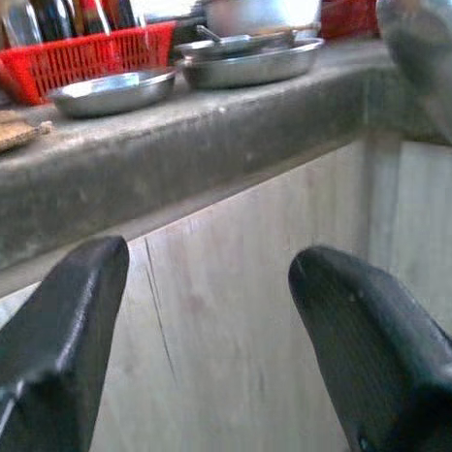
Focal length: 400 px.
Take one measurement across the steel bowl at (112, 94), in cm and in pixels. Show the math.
Physical size ≈ 12.8 cm
Opposite edges: (56, 106), (172, 82)
Apparent size = √((172 − 56)² + (106 − 82)²) = 118 px
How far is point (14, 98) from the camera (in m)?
0.651
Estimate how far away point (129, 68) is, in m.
0.663
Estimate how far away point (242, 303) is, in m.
0.460
